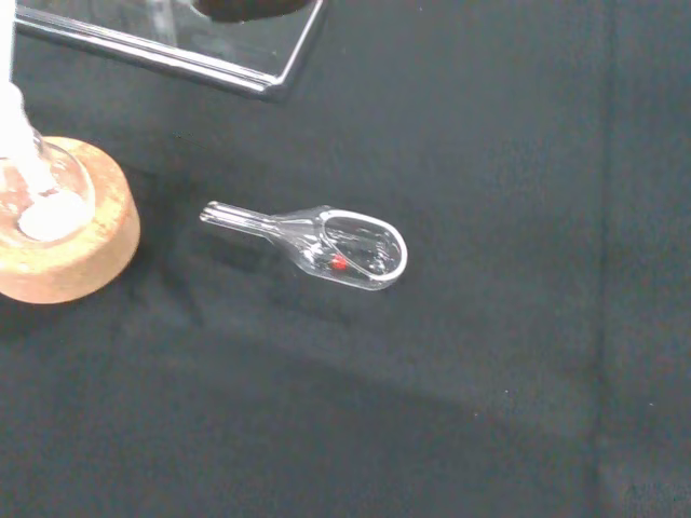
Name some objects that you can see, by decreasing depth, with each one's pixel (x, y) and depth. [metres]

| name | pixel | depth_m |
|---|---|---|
| clear plastic tray | [253, 56] | 0.415 |
| clear glass scoop | [358, 250] | 0.331 |
| small red bead | [339, 262] | 0.329 |
| round bottom glass flask | [48, 195] | 0.302 |
| cork ring stand | [78, 267] | 0.301 |

